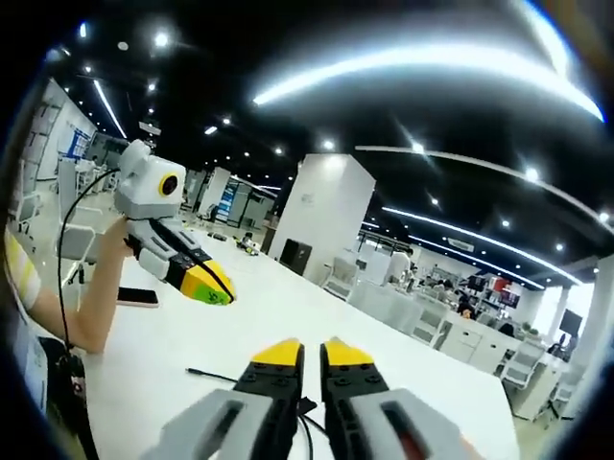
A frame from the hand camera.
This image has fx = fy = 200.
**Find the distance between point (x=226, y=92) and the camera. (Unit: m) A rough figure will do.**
2.46 m.

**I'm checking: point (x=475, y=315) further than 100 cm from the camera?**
yep

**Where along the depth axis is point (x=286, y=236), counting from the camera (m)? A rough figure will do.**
3.53 m, roughly.

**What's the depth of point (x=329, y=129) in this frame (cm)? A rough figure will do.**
Around 298 cm.

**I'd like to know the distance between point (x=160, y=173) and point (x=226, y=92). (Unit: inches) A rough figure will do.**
They're about 141 in apart.

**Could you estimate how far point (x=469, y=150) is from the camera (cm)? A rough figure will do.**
Point (x=469, y=150) sits about 192 cm away.

